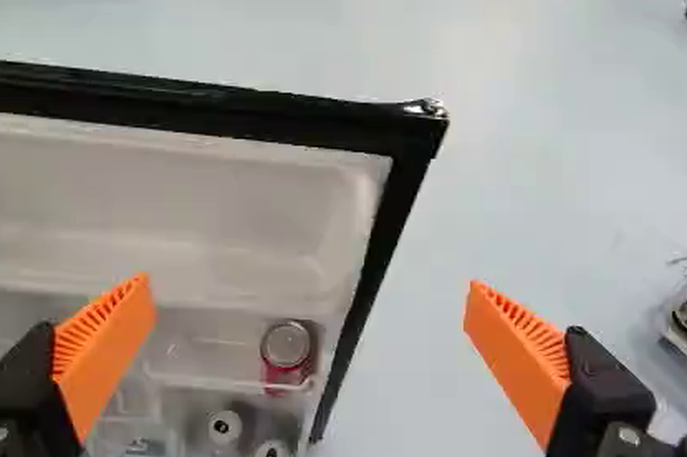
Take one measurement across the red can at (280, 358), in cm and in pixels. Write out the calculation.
Real size ~ 5.4 cm
Opposite edges: (262, 358), (312, 358)
Size in pixels = 312 - 262 = 50 px
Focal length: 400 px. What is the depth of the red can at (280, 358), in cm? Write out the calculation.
Distance = focal length * real size / size in pixels = 400 * 5.4 / 50 = 43.2 cm
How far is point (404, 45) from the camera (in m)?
2.38
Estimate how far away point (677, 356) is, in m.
1.06
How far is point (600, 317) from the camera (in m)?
1.13
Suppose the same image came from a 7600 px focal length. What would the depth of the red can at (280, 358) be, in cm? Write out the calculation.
Distance = focal length * real size / size in pixels = 7600 * 5.4 / 50 = 820.8 cm
